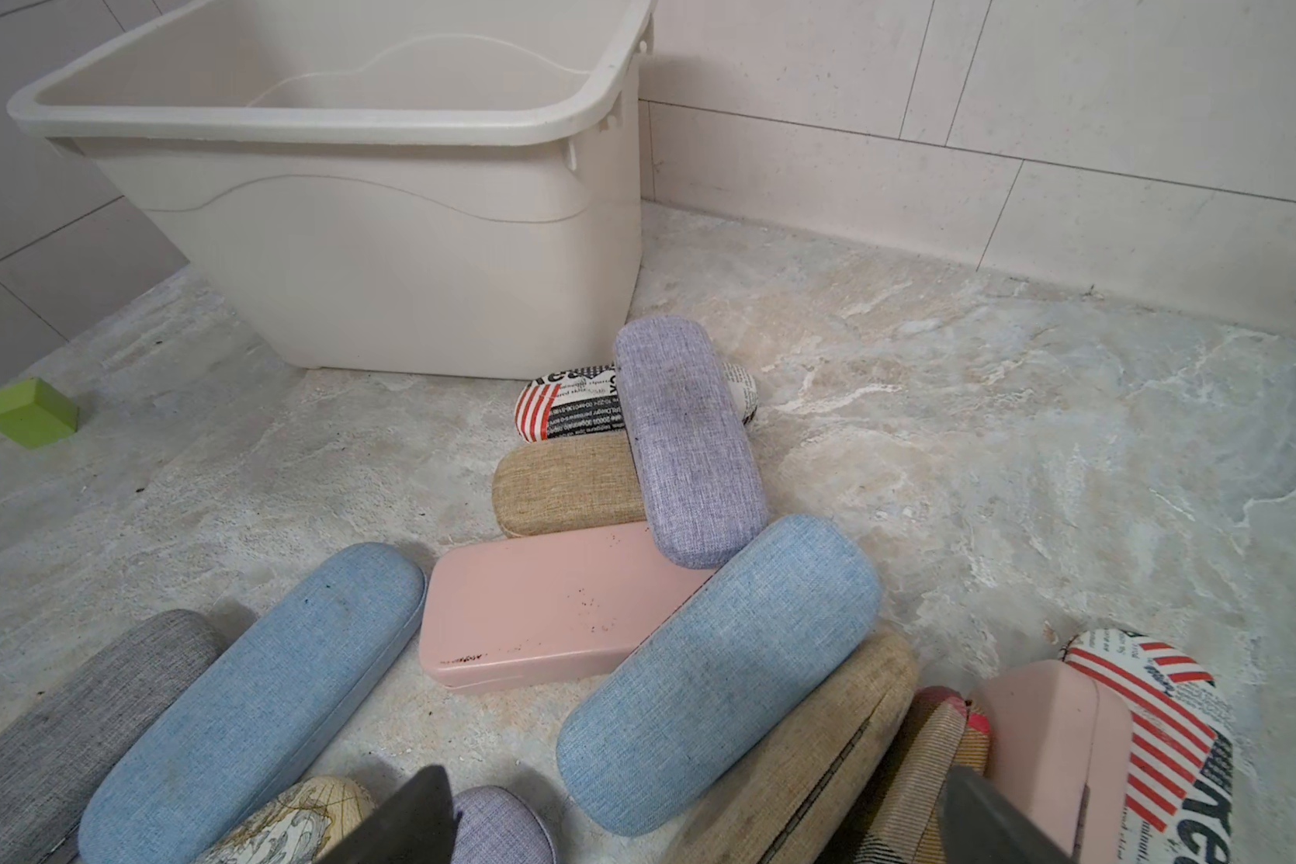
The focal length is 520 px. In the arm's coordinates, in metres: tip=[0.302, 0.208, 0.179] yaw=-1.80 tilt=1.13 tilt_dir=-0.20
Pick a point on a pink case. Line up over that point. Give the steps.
Pink case: pixel (549, 606)
Where the gripper would land: (707, 859)
Gap right in the picture ≈ -0.080 m
Gap up in the picture ≈ 0.102 m
Picture right, in the arm's axes = (cos(yaw), sin(yaw)) = (cos(-1.80), sin(-1.80)) = (-0.227, -0.974)
Picture up, in the arm's axes = (-sin(yaw), cos(yaw)) = (0.974, -0.227)
Move = gap right × picture right + gap up × picture up = -0.080 × (-0.227, -0.974) + 0.102 × (0.974, -0.227) = (0.118, 0.055) m
Target = tip + move = (0.302, 0.208) + (0.118, 0.055) = (0.420, 0.263) m
Distance to move = √(0.118² + 0.055²) = 0.130 m
Already lined up (within 0.02 m)? 0.130 ≥ 0.02, so no
